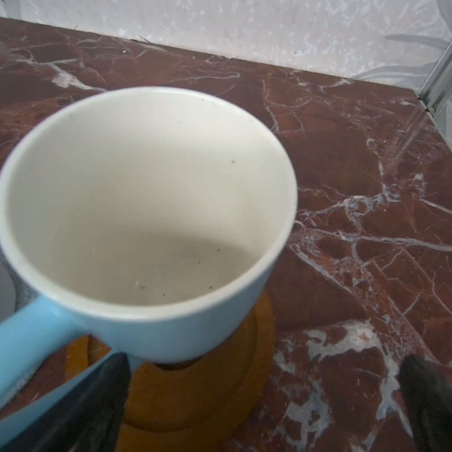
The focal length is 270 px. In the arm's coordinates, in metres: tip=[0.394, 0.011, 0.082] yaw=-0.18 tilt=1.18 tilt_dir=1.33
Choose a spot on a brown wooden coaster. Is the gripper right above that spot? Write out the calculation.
Brown wooden coaster: pixel (201, 386)
Going straight down, the gripper lands at: (244, 398)
Gap right in the picture ≈ -0.022 m
Gap up in the picture ≈ 0.004 m
Picture right, in the arm's axes = (cos(yaw), sin(yaw)) = (cos(-0.18), sin(-0.18)) = (0.984, -0.179)
Picture up, in the arm's axes = (-sin(yaw), cos(yaw)) = (0.179, 0.984)
Move = gap right * picture right + gap up * picture up = -0.022 * (0.984, -0.179) + 0.004 * (0.179, 0.984) = (-0.021, 0.008) m
New position = tip + move = (0.394, 0.011) + (-0.021, 0.008) = (0.373, 0.019) m
Distance to move = sqrt((-0.021)^2 + 0.008^2) = 0.022 m
Lined up (within 0.02 m)? 0.022 >= 0.02, so no
